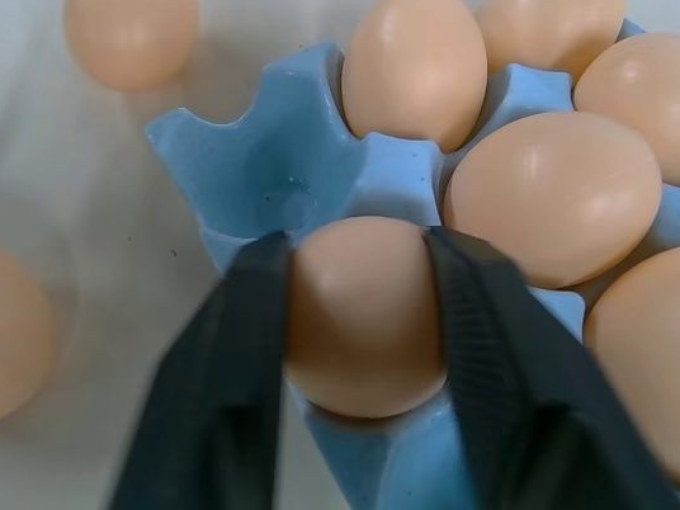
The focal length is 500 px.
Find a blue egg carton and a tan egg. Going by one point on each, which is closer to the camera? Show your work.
Blue egg carton: at (287, 168), depth ~ 14.8 cm
Tan egg: at (414, 69), depth ~ 12.4 cm
Depths: 12.4 < 14.8
Closer to the camera: tan egg
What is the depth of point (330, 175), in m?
0.14
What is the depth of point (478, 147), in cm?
11.7
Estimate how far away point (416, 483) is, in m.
0.09
